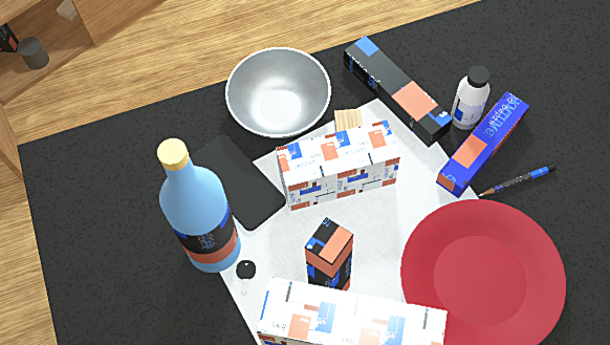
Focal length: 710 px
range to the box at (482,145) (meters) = 1.043
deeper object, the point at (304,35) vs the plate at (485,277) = point at (304,35)
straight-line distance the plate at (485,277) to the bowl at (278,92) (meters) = 0.426
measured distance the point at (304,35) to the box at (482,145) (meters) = 1.089
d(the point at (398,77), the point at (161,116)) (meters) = 0.374
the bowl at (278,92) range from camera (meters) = 1.133
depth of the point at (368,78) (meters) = 1.108
